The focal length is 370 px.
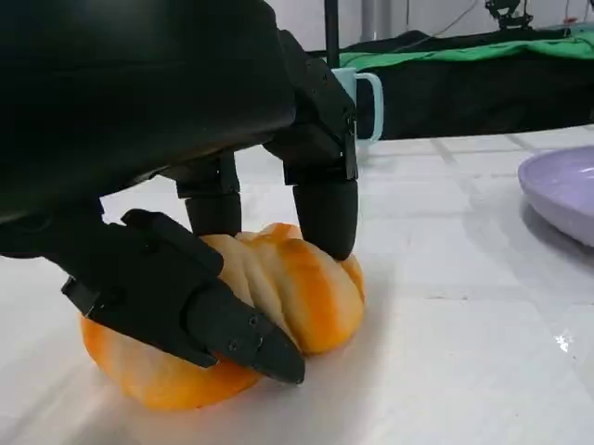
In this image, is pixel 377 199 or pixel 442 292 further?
pixel 377 199

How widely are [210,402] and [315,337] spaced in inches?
1.64

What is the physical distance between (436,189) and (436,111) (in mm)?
419

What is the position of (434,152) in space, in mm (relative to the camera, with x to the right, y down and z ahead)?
(145, -78, 398)

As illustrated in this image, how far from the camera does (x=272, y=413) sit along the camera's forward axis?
0.394ft

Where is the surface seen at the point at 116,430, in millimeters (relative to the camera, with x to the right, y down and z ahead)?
(-61, 69, 120)

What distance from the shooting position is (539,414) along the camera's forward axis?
107mm

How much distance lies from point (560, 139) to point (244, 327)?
42.9cm

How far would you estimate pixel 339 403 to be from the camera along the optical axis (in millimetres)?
120

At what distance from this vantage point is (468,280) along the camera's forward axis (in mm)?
173

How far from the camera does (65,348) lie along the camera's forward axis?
0.162 m

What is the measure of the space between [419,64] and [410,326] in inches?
24.98

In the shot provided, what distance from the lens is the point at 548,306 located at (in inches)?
5.89

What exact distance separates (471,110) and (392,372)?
24.73 inches

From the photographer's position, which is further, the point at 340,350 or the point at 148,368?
the point at 340,350

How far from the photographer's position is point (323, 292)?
127 mm

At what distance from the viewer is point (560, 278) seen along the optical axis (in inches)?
6.54

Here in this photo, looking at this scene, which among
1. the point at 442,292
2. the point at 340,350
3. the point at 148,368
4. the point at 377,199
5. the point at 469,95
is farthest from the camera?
the point at 469,95

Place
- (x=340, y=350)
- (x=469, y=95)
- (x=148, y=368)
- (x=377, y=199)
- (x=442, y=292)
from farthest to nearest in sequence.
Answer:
(x=469, y=95) → (x=377, y=199) → (x=442, y=292) → (x=340, y=350) → (x=148, y=368)

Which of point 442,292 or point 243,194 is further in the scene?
point 243,194

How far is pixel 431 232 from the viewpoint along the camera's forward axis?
224 millimetres

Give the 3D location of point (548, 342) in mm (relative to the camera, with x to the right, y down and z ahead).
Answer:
(90, 43, 132)

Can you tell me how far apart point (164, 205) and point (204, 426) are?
248 mm
